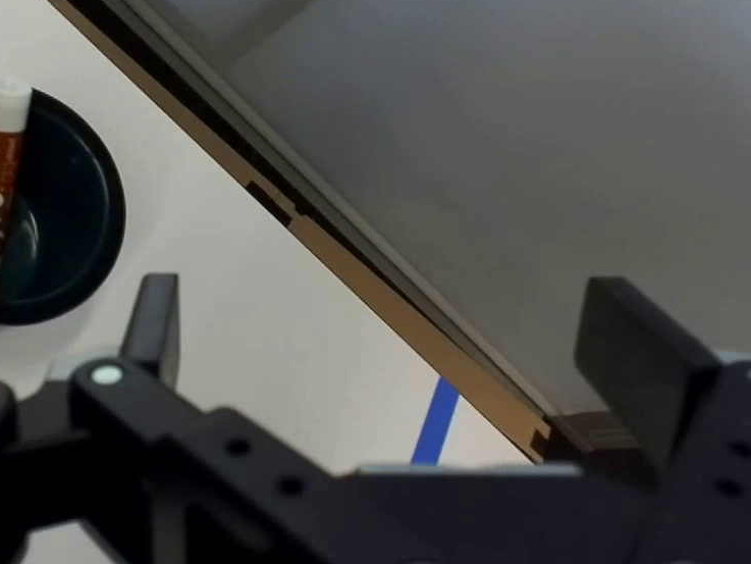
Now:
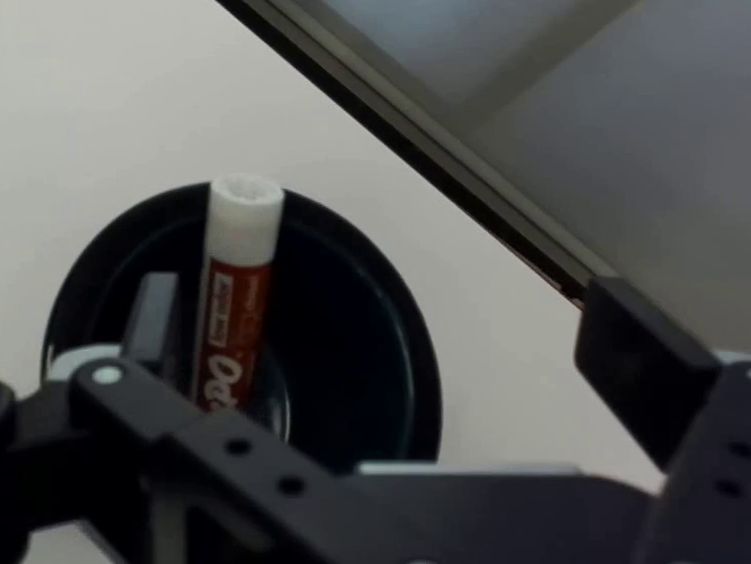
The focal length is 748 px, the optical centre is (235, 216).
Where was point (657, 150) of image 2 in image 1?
[369, 91]
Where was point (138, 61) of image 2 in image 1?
out of view
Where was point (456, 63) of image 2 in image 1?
[216, 3]
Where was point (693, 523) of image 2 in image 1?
on the gripper
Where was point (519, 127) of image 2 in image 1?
[266, 64]
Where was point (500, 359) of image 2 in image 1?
[190, 219]
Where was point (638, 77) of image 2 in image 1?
[356, 29]
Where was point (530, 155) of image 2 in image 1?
[275, 89]
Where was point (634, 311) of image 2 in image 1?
on the gripper
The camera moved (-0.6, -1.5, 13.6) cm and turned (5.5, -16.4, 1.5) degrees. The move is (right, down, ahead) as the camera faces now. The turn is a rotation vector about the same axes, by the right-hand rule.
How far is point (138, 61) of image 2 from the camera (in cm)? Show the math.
Match in image 1: out of view, so can't triangulate
Depth: about 30.9 cm
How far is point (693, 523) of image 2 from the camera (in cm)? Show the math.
Match in image 1: it moves with the camera, so can't triangulate
Depth: about 7.7 cm
